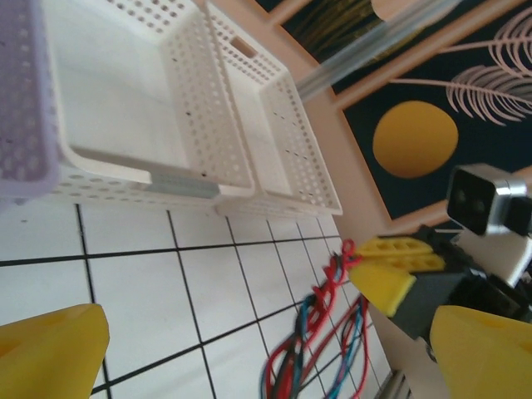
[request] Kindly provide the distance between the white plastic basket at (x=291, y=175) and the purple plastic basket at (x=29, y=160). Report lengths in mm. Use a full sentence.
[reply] The white plastic basket at (x=291, y=175) and the purple plastic basket at (x=29, y=160) sit about 493 mm from each other.
